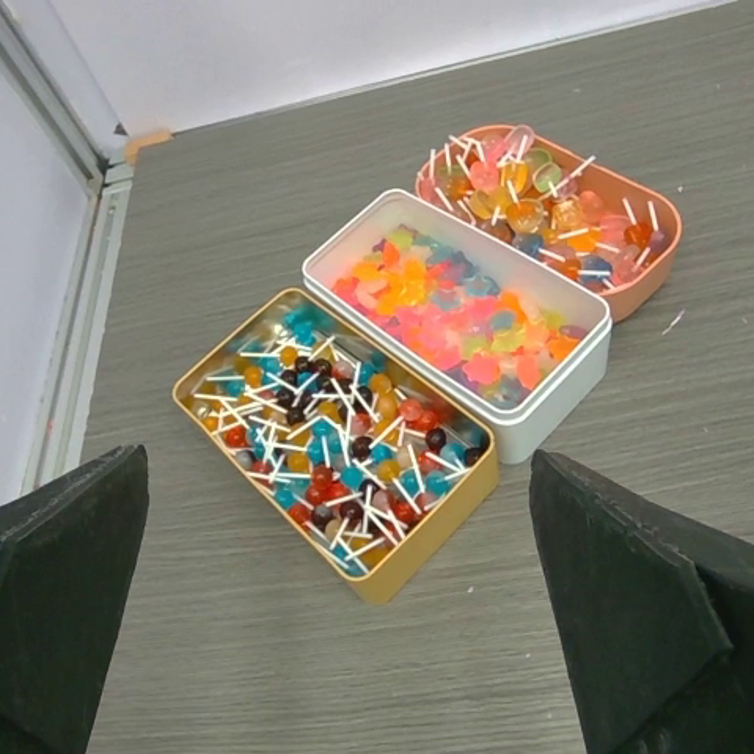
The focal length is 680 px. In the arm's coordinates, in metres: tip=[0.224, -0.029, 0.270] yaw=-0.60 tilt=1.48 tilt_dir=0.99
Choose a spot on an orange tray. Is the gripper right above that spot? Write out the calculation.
Orange tray: at (610, 184)
Where the gripper would land: (454, 687)
Error right in the picture ≈ 0.141 m
Error up in the picture ≈ 0.310 m
Picture right, in the arm's axes = (cos(yaw), sin(yaw)) = (cos(-0.60), sin(-0.60)) = (0.825, -0.565)
Picture up, in the arm's axes = (-sin(yaw), cos(yaw)) = (0.565, 0.825)
Move = error right × picture right + error up × picture up = 0.141 × (0.825, -0.565) + 0.310 × (0.565, 0.825) = (0.291, 0.176) m
Goal = tip + move = (0.224, -0.029) + (0.291, 0.176) = (0.515, 0.147) m
Length of the move = √(0.291² + 0.176²) = 0.340 m
Lined up (within 0.02 m)? 0.340 ≥ 0.02, so no
